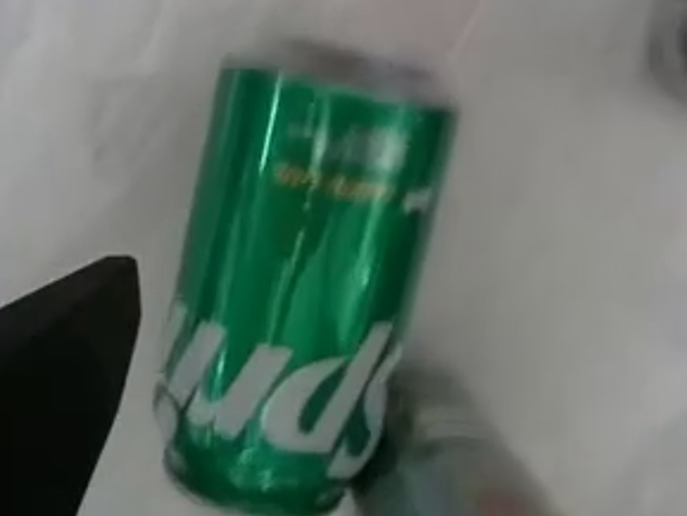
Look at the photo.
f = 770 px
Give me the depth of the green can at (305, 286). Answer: About 18.1 cm from the camera.
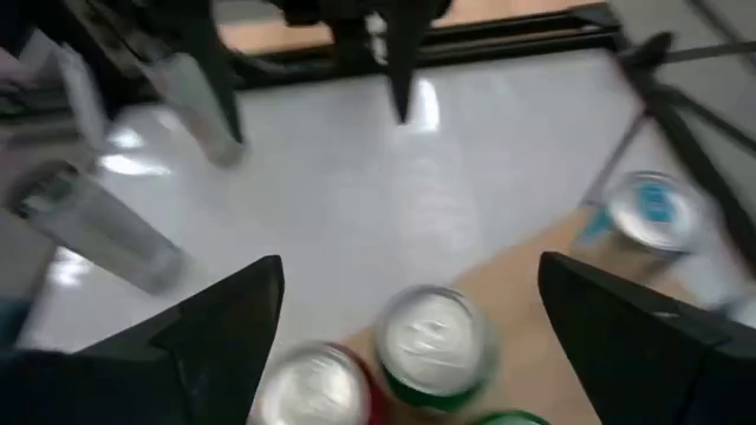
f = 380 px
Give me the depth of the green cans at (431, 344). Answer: About 19.6 cm from the camera.
